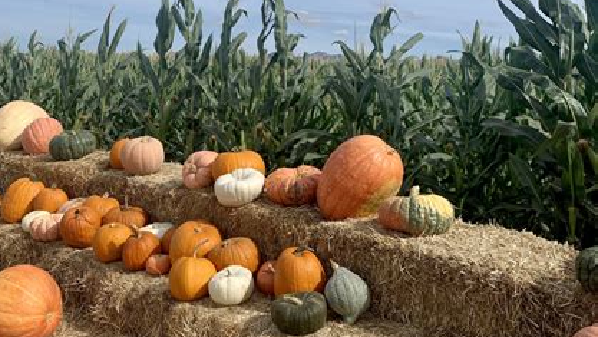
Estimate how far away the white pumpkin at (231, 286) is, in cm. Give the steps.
Endpoints: (208, 286), (254, 286)
Physical size ≈ 28.7 cm
Size in pixels = 254 - 208 = 46 px
Focal length ≈ 700 px
Depth = focal length · physical size / size in pixels = 700 · 28.7 / 46 = 436.7 cm
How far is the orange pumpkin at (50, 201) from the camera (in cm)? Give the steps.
Endpoints: (33, 200), (68, 200)
Physical size ≈ 32.3 cm
Size in pixels = 68 - 33 = 35 px
Depth = focal length · physical size / size in pixels = 700 · 32.3 / 35 = 646.0 cm
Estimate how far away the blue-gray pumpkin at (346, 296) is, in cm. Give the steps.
Endpoints: (346, 267), (347, 323)
Physical size ≈ 31.5 cm
Size in pixels = √((347 - 346)² + (323 - 267)²) = 56 px
Depth = focal length · physical size / size in pixels = 700 · 31.5 / 56 = 393.8 cm
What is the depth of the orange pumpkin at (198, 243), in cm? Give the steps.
Endpoints: (169, 240), (222, 240)
Physical size ≈ 36.4 cm
Size in pixels = 222 - 169 = 53 px
Depth = focal length · physical size / size in pixels = 700 · 36.4 / 53 = 480.8 cm
